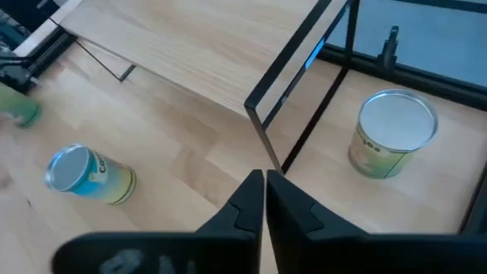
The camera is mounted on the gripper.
I need the width of the central yellow-green silver-topped can @ [90, 176].
A. 6.1 centimetres B. 3.5 centimetres
-> A
Tell me the distance from the viewpoint to the central yellow-green silver-topped can @ [90, 176].
A. 32.4 centimetres B. 7.5 centimetres C. 15.6 centimetres
-> A
